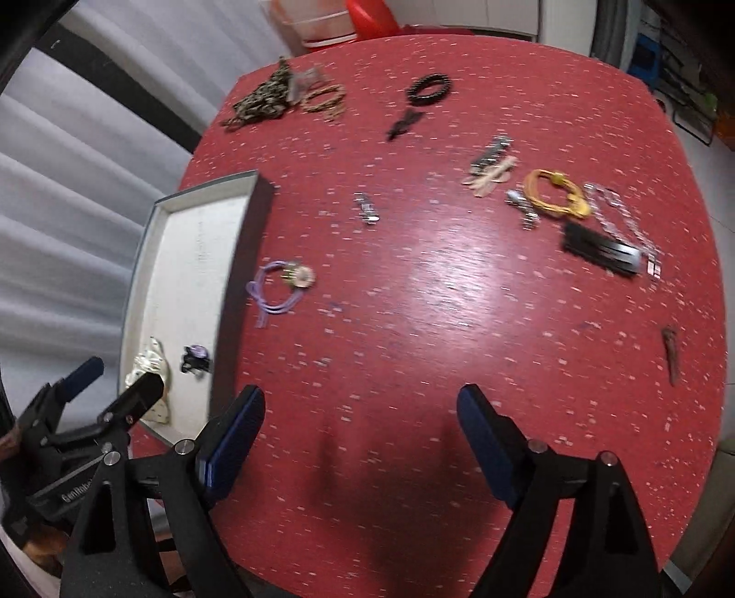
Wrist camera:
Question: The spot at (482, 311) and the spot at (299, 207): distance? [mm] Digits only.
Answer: 190

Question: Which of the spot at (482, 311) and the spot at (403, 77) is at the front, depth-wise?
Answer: spot at (482, 311)

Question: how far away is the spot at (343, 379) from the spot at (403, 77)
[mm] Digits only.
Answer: 351

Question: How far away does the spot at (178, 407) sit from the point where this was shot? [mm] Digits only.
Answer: 263

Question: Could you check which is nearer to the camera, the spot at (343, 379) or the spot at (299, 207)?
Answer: spot at (343, 379)

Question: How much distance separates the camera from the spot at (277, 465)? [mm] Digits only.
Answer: 219

